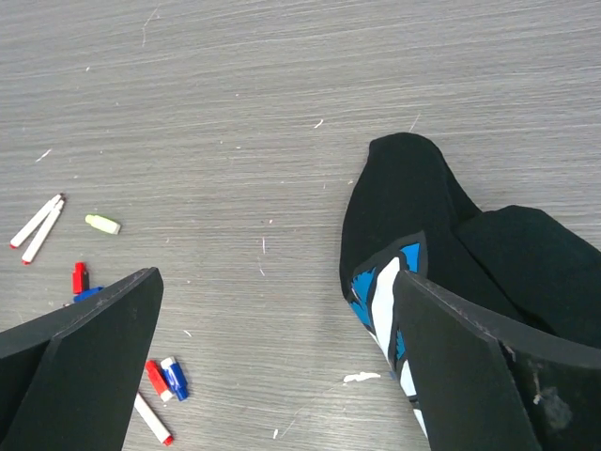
Measured sideways from the fingers, the position of the white pen located at (53, 215) is 10in left.
The along-axis distance from the fingertips to the white pen located at (53, 215) works out to 9in.
Measured sideways from the fingers, the position of the blue cap located at (172, 371) is 4in left.
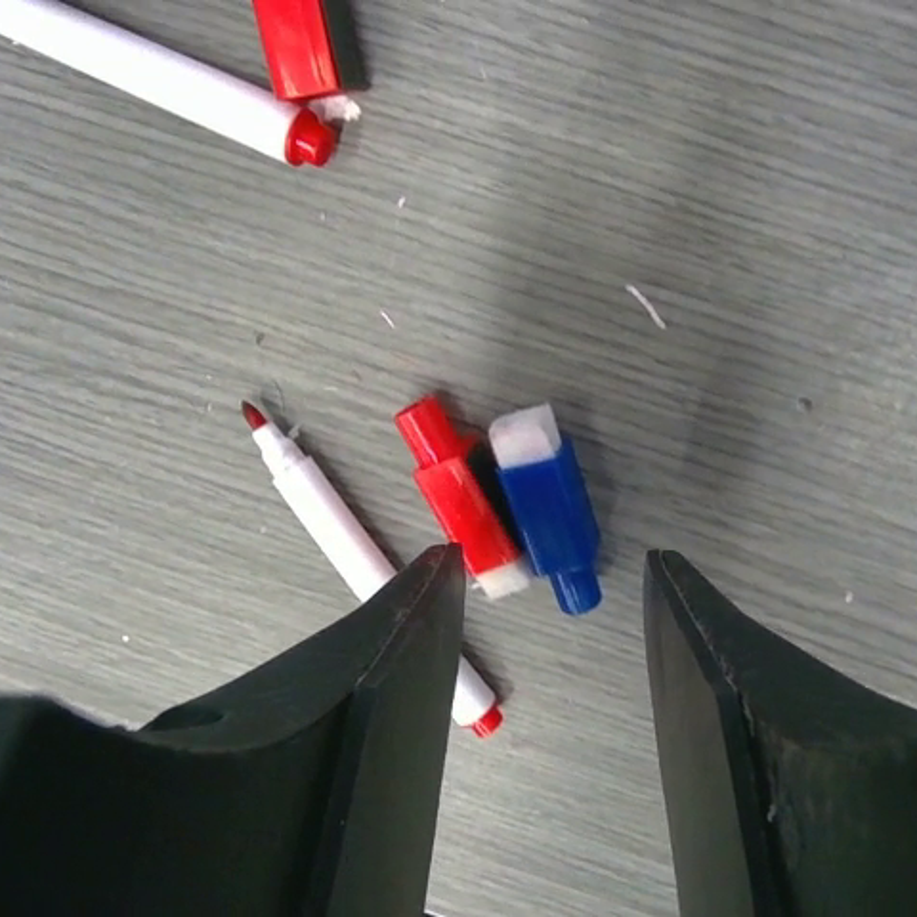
Measured sideways from the fingers, the position of the white pen located at (308, 491) is 2in left.
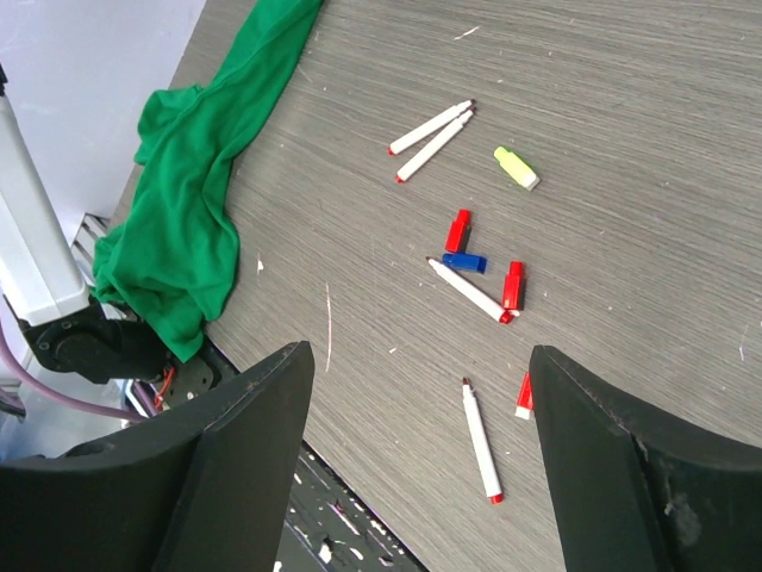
Measured sideways from the fingers, the position of the white pen located at (454, 112) is 1in right.
